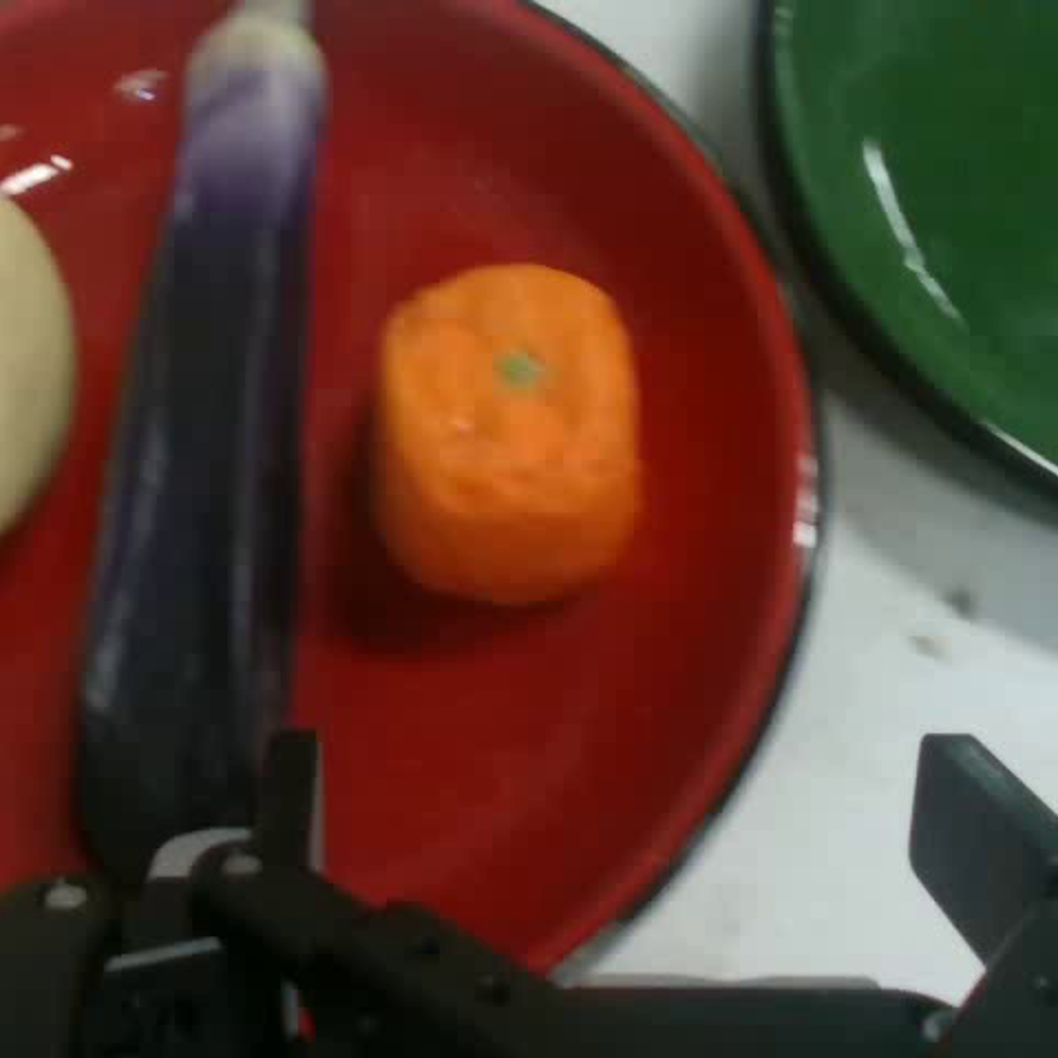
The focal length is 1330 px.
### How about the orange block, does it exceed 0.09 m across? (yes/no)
no

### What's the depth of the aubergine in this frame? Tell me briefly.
0.252 m from the camera.

